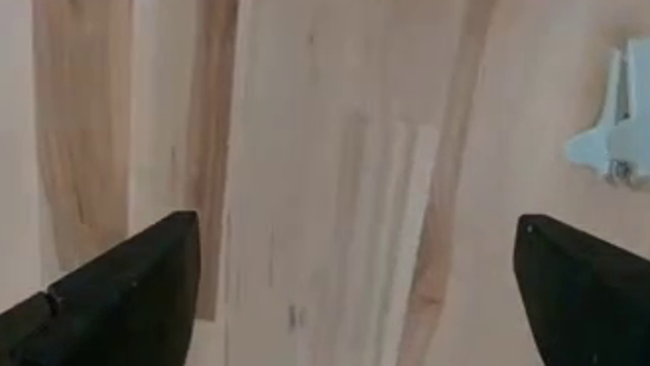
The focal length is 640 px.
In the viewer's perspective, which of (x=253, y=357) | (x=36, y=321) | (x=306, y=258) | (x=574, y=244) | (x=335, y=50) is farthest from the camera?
(x=253, y=357)

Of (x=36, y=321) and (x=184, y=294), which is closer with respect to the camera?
(x=36, y=321)

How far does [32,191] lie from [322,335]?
15.1 centimetres

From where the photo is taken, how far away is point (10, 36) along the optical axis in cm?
26.4

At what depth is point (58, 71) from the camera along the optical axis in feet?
0.881

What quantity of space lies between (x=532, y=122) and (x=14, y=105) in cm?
22.2

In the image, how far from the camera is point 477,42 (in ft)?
0.815

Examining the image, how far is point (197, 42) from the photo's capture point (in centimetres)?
25.8

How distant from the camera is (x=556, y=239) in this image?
0.096 meters

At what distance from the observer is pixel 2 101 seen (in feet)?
0.906

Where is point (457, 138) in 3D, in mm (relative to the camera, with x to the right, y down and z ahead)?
(54, -18, 264)

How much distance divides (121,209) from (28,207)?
0.046 meters

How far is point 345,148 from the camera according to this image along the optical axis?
0.270m

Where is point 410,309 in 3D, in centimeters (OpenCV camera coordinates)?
(3.9, 5.8, 29.7)

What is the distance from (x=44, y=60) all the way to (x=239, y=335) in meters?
0.156

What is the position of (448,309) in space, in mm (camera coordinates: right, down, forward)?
(55, 57, 295)

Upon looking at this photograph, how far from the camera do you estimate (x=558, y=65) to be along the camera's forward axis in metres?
0.249

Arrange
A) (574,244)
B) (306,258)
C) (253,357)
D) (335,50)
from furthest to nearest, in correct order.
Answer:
1. (253,357)
2. (306,258)
3. (335,50)
4. (574,244)

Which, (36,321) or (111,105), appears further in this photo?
(111,105)

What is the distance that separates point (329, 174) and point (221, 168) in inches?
1.87

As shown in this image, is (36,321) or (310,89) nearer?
(36,321)

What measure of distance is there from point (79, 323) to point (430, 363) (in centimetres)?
26.0

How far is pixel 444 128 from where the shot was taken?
0.862ft
